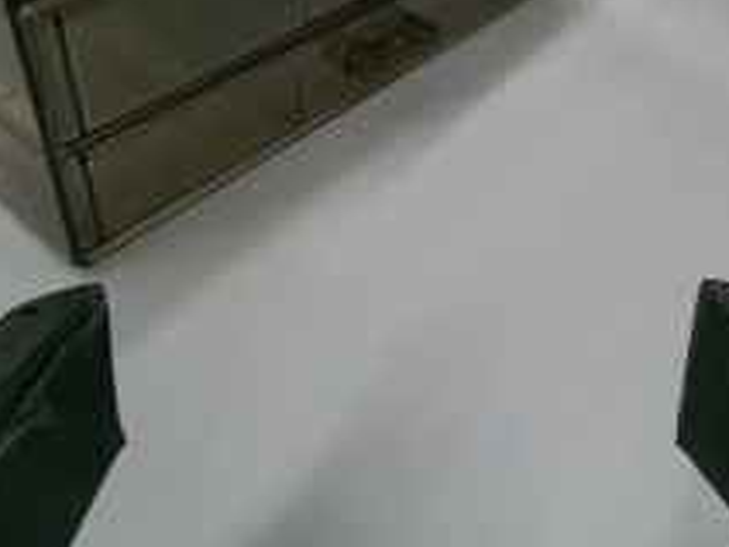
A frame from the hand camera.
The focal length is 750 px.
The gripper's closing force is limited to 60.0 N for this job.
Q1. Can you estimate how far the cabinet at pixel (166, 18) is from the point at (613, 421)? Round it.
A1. Around 14 centimetres, point to point.

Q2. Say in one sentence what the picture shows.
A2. The picture shows the lower part of a smoky, see-through drawer unit on a white surface, with two dark gripper fingers at the sides.

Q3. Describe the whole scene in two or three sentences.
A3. A translucent brownish unit with drawer-like sections stands on a plain white surface, partly cut off at the top left. Two dark gripper fingers reach in from the left and right edges, with nothing between them but the white surface. Soft grey shadows fall across the surface.

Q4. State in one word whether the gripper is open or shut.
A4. Open

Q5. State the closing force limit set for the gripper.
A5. 60.0 N

